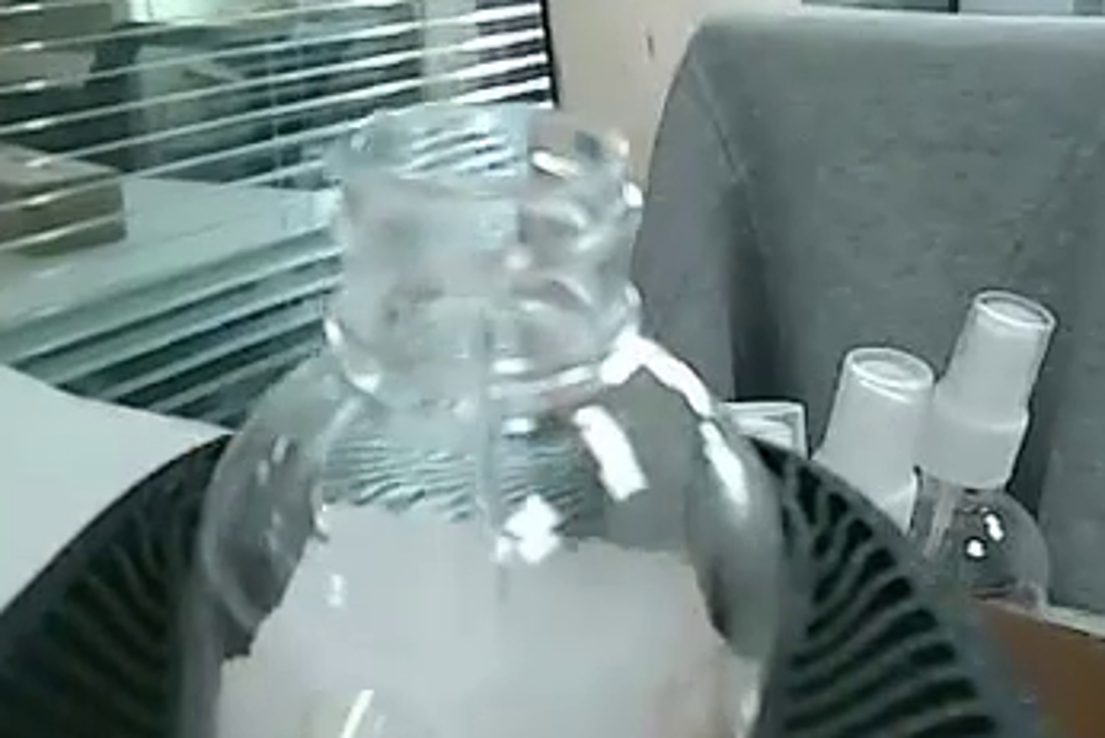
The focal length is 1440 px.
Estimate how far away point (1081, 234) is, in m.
0.464
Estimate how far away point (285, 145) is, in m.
1.102
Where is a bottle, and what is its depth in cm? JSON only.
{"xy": [493, 528], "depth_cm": 10.3}
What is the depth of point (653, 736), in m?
0.106
